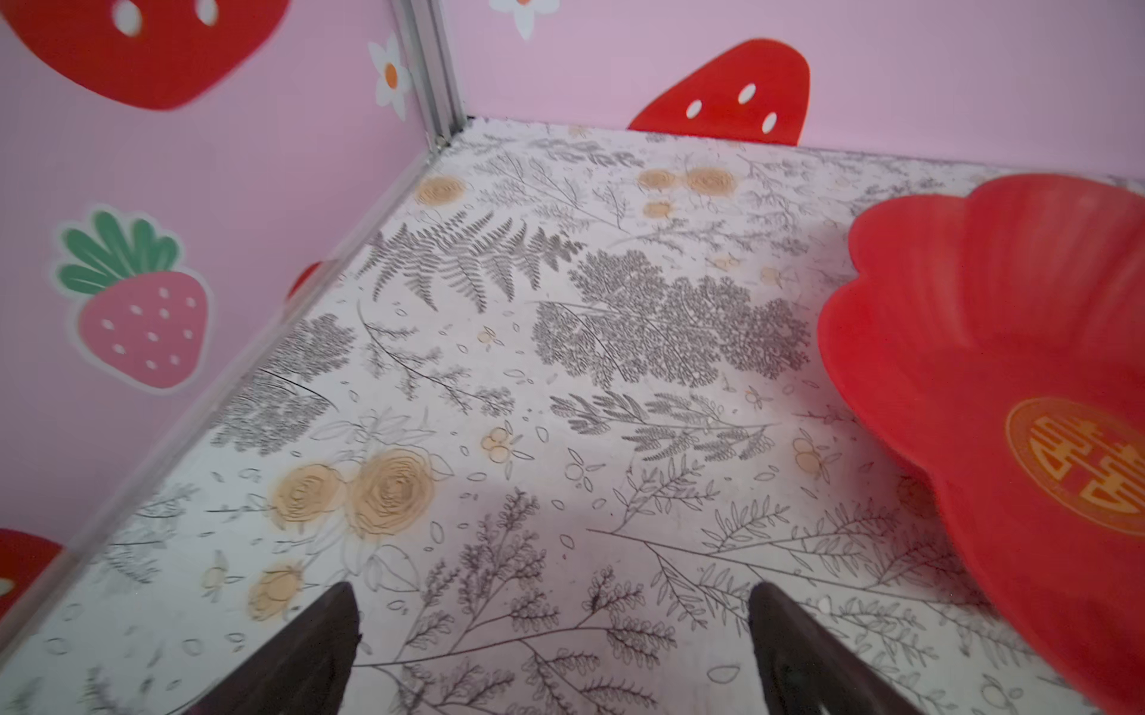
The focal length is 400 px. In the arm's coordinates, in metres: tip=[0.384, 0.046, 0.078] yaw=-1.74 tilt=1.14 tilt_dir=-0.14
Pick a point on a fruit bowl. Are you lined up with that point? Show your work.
Fruit bowl: pixel (984, 331)
Where the gripper would land, going straight down: (565, 647)
Offset right in the image ≈ 0.224 m
Offset up in the image ≈ 0.127 m
Image right, in the arm's axes = (cos(yaw), sin(yaw)) = (cos(-1.74), sin(-1.74)) = (-0.168, -0.986)
Image up, in the arm's axes = (-sin(yaw), cos(yaw)) = (0.986, -0.168)
Move = offset right × image right + offset up × image up = 0.224 × (-0.168, -0.986) + 0.127 × (0.986, -0.168) = (0.088, -0.242) m
New position = tip + move = (0.384, 0.046) + (0.088, -0.242) = (0.472, -0.196) m
Length of the move = √(0.088² + (-0.242)²) = 0.258 m
Lined up (within 0.02 m)? 0.258 ≥ 0.02, so no
